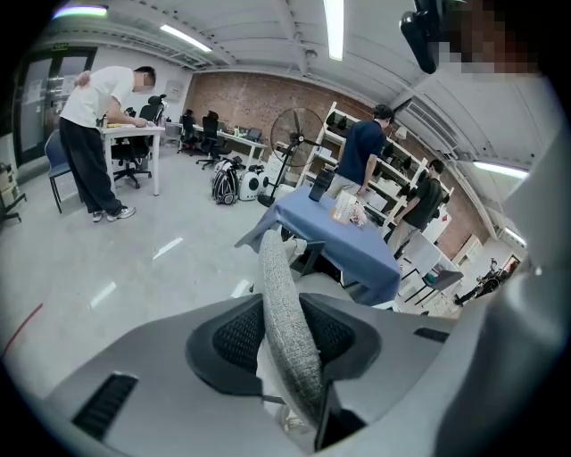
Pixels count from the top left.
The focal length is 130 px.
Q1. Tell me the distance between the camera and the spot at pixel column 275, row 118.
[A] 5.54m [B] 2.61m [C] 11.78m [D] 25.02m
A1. B

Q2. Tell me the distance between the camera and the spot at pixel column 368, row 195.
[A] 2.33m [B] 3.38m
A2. A

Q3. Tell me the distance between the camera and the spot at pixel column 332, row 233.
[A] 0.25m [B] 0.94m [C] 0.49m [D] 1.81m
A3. C

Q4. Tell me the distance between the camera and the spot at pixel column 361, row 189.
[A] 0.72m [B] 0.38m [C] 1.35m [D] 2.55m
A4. C

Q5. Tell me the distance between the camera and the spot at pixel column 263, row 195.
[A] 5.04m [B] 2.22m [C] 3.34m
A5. B

